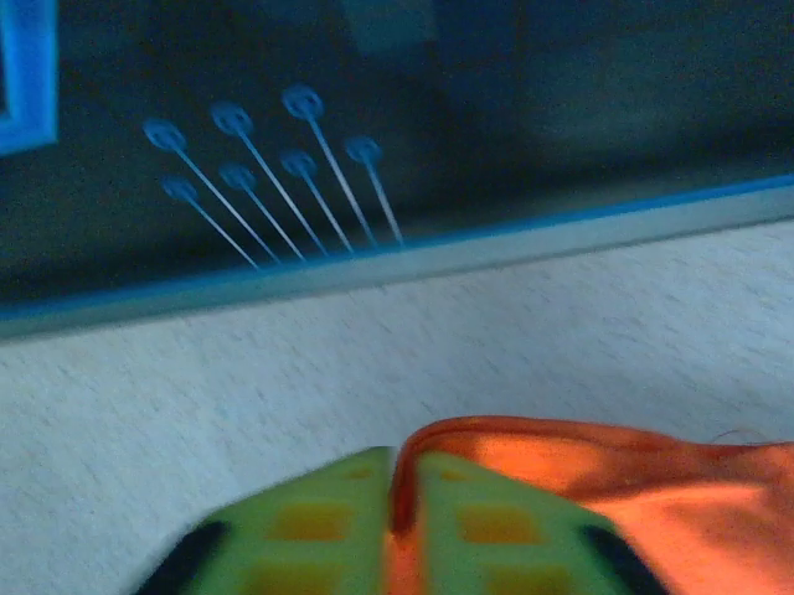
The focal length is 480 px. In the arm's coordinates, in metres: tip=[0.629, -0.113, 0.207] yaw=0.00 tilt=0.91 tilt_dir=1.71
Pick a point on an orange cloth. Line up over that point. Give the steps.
Orange cloth: at (704, 511)
Spot straight below the gripper: (467, 501)
Offset right in the picture: about 0.086 m
Offset up in the picture: about -0.006 m
Picture right, in the arm's axes = (cos(yaw), sin(yaw)) = (cos(0.00), sin(0.00)) = (1.000, 0.000)
Picture up, in the arm's axes = (-sin(yaw), cos(yaw)) = (0.000, 1.000)
Move = offset right * picture right + offset up * picture up = 0.086 * (1.000, 0.000) + (-0.006) * (0.000, 1.000) = (0.086, -0.006) m
Goal = tip + move = (0.629, -0.113) + (0.086, -0.006) = (0.715, -0.119) m
Distance to move = sqrt(0.086^2 + (-0.006)^2) = 0.086 m
Lined up to begin with (within 0.02 m)? 0.086 >= 0.02, so no
